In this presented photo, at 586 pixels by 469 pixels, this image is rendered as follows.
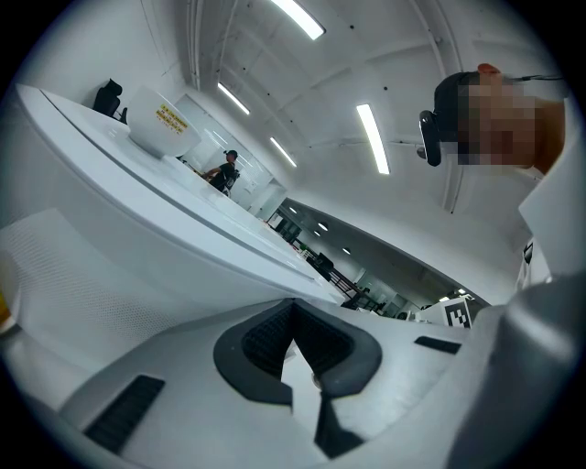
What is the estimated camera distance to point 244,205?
16.349 ft

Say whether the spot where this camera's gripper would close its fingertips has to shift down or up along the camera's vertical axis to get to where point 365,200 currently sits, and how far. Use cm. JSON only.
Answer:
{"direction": "up", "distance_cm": 92.0}

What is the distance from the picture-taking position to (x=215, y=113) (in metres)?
3.332

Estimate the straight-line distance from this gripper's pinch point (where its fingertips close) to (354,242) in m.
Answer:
5.894

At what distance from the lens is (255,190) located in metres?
5.008

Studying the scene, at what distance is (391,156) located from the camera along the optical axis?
96.81 inches

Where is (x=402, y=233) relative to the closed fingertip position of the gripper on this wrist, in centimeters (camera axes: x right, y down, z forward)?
(242.4, -3.6, 246.7)

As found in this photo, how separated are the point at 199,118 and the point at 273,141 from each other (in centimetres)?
263.5

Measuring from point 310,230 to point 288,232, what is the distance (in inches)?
36.54

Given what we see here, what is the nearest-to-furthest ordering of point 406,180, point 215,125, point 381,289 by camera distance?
point 406,180 → point 215,125 → point 381,289

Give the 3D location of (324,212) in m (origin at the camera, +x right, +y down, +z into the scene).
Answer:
(0.990, -0.620, 4.117)

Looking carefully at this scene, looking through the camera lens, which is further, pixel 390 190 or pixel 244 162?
pixel 244 162

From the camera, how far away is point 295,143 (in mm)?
4490

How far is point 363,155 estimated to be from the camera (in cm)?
307.4

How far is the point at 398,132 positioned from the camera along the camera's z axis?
183.1 cm

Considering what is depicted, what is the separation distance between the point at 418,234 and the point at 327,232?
3.474m

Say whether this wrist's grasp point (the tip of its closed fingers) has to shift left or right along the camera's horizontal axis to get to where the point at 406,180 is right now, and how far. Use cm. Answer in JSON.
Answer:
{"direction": "right", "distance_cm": 273.0}

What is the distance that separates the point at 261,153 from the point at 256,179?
1.002 metres

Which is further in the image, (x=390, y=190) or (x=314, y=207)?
(x=314, y=207)

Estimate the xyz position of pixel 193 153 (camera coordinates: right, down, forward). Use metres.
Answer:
(-3.159, -2.540, 3.532)

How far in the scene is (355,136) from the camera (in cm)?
275.6

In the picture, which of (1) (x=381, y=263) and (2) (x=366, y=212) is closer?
(2) (x=366, y=212)

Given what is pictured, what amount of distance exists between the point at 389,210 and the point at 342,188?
1584mm

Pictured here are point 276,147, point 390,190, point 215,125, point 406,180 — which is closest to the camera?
point 406,180

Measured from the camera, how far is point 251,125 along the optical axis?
160.02 inches

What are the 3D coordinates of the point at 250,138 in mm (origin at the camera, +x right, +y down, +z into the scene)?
(-1467, -3308, 4229)

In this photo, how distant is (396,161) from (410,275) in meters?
4.990
